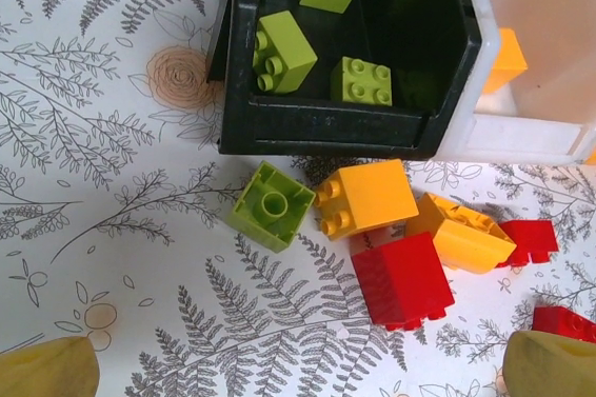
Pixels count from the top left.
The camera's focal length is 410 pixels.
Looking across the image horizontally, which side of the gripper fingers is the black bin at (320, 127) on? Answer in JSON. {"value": "right"}
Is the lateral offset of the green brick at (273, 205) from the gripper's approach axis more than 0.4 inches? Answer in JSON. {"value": true}
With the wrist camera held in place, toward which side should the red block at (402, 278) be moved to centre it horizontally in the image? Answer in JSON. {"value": "left"}
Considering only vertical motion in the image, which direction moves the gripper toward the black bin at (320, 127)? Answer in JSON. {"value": "up"}
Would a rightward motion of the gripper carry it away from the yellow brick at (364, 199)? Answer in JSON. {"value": false}
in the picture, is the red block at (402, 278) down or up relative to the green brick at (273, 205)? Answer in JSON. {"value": "down"}
